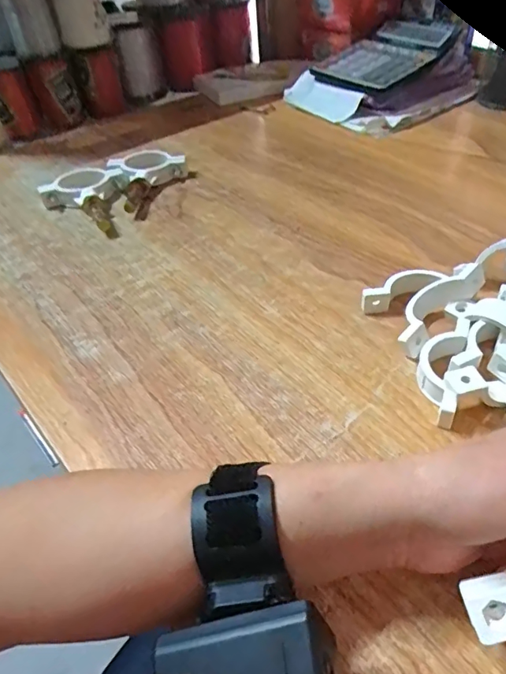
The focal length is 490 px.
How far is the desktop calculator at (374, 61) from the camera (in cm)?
70.0
